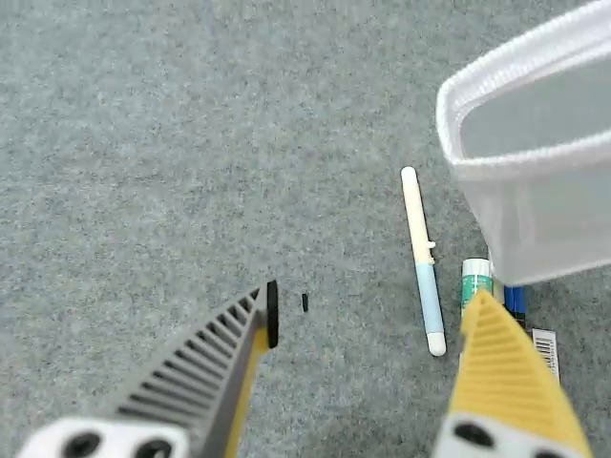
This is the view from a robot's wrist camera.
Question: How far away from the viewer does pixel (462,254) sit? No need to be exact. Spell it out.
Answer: Thirty-three centimetres

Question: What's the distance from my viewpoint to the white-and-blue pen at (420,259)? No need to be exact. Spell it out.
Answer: Thirty-two centimetres

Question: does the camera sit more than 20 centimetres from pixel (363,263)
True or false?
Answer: True

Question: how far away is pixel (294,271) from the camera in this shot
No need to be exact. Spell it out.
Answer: Thirty-two centimetres

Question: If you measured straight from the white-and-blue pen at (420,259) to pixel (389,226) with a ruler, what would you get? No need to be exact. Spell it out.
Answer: Three centimetres

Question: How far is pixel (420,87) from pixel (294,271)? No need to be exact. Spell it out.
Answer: Twenty centimetres

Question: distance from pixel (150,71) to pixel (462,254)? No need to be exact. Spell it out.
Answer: Thirty centimetres

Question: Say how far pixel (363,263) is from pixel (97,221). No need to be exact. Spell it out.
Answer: Twenty centimetres

